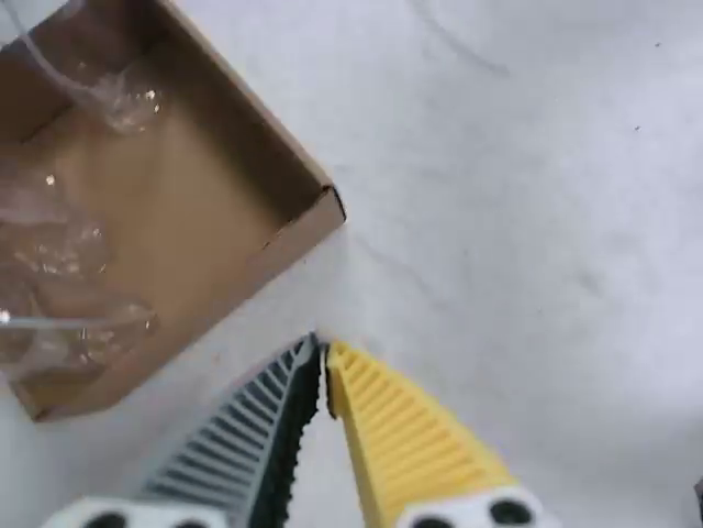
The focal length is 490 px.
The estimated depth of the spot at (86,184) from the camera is 28.4 cm.
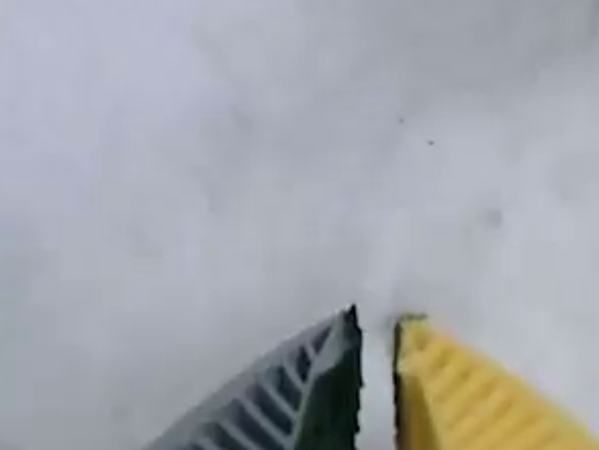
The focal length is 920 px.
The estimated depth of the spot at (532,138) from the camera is 16.0 cm.
